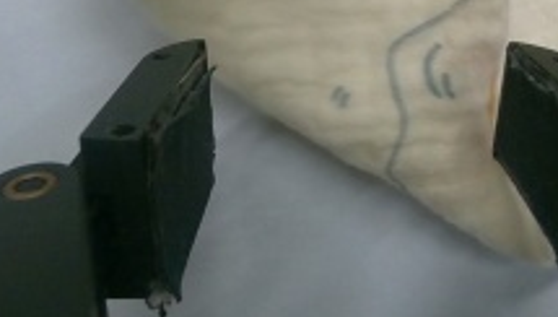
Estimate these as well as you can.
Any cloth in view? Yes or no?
yes
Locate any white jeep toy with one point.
I'd need a view that shows the white jeep toy, and this one doesn't.
